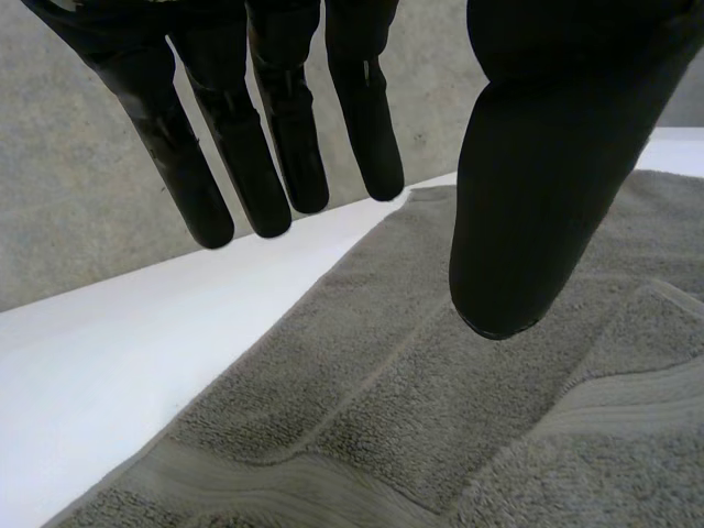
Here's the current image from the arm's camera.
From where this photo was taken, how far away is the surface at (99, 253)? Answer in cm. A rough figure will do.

59 cm

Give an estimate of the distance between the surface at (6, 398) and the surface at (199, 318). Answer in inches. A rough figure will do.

6 in

